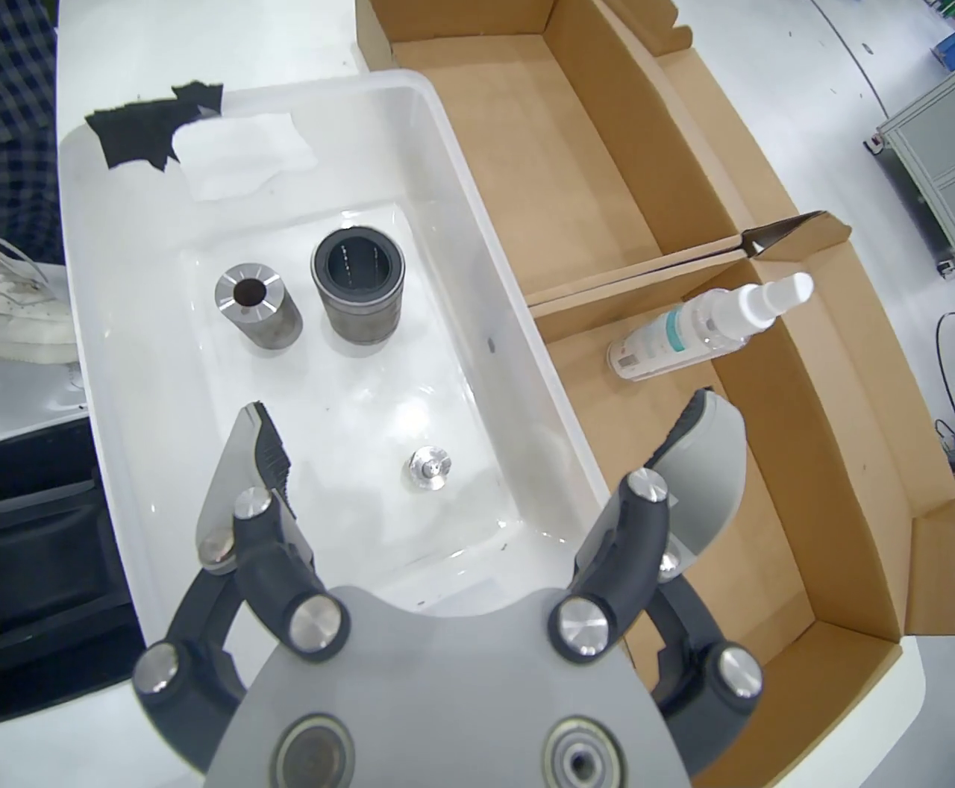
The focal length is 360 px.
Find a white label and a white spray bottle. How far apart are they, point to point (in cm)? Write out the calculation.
White label: pixel (242, 152), depth ≈ 20.2 cm
White spray bottle: pixel (702, 337), depth ≈ 20.6 cm
Gap across the image ≈ 29.4 cm
Depth gap = 20.6 − 20.2 = 0.4 cm
Straight-line distance = √(gap across the image² + depth gap²) = √(29.4² + 0.4²) = 29.4 cm
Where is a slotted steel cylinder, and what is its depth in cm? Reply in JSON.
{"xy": [257, 306], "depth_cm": 20.2}
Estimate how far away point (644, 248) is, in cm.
32.7
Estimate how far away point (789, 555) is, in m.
0.288
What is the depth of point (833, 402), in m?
0.262
